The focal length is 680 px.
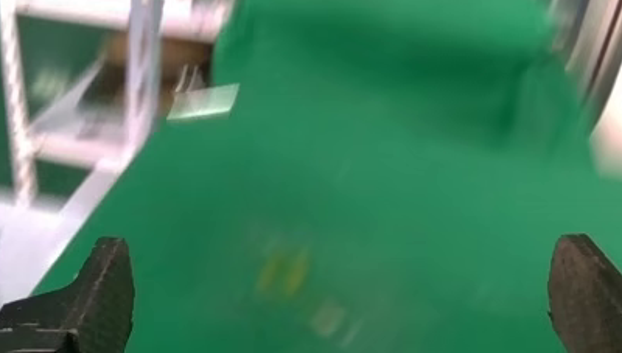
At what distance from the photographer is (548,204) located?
2.072 feet

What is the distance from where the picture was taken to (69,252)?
486 millimetres

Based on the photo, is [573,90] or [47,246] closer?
[47,246]

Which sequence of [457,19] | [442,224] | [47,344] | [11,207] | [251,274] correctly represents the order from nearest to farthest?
1. [47,344]
2. [251,274]
3. [442,224]
4. [11,207]
5. [457,19]

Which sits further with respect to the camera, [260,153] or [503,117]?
[503,117]

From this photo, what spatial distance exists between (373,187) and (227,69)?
0.826m

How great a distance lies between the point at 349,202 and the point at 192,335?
0.676ft

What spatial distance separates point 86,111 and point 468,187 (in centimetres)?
124.8

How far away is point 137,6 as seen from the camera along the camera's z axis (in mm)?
691

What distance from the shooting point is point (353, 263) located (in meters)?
0.518

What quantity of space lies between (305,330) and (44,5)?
120.7 centimetres

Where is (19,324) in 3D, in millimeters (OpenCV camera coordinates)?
(-53, 27, 121)

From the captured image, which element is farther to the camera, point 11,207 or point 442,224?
point 11,207

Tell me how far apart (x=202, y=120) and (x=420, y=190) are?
0.752 ft

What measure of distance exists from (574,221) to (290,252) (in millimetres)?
269

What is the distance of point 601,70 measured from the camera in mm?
1905

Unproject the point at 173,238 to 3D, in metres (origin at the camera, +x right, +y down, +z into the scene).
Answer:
(-0.106, 0.048, 0.516)

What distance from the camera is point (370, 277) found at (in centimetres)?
50.6

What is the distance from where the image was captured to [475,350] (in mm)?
453

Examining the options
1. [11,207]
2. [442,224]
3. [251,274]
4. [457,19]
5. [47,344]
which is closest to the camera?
[47,344]

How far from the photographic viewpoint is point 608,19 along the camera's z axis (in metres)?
1.861

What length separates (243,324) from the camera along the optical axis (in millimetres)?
447

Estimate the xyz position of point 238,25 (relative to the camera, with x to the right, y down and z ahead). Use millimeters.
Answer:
(-143, -293, 1338)
